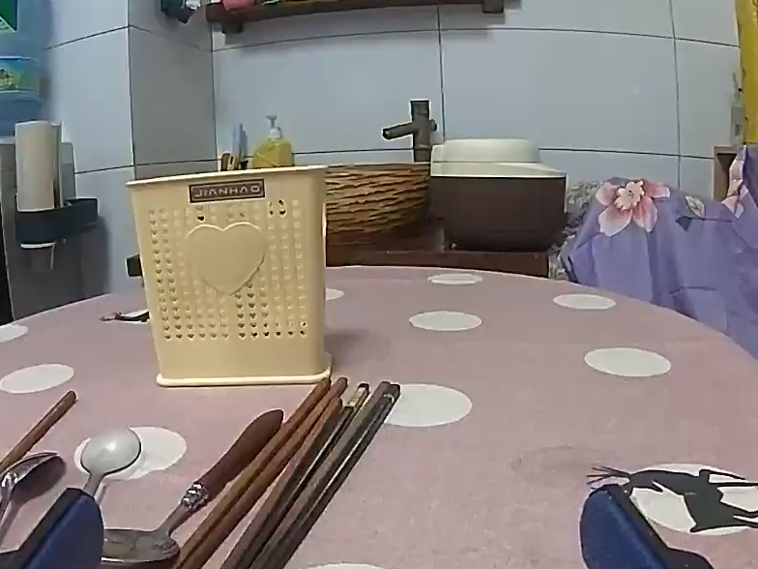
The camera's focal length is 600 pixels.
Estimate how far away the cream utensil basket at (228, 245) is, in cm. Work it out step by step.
True size ≈ 13.0 cm
Edge pixels: (145, 283), (323, 273)
Size in pixels = √((323 − 145)² + (283 − 273)²) = 178 px
Depth = focal length × true size ÷ size in pixels = 600 × 13.0 ÷ 178 = 43.8 cm
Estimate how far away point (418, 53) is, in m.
1.330
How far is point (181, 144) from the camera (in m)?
1.315
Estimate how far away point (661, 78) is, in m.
1.207
